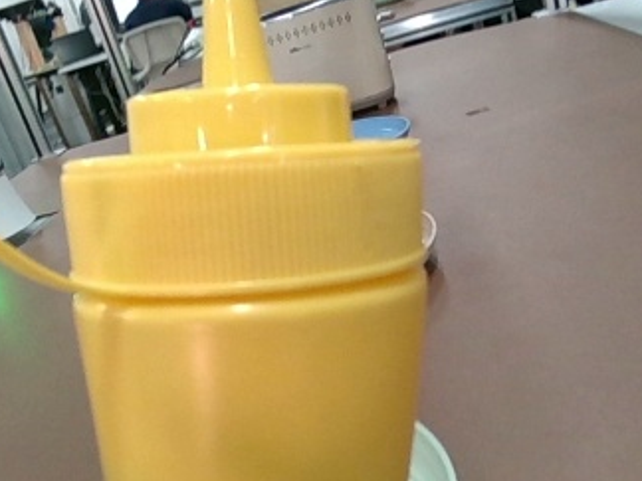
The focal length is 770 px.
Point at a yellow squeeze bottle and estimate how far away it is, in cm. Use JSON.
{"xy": [250, 331], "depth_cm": 8.7}
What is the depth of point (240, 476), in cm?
9.2
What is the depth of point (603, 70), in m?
1.009
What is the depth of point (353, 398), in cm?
9.4
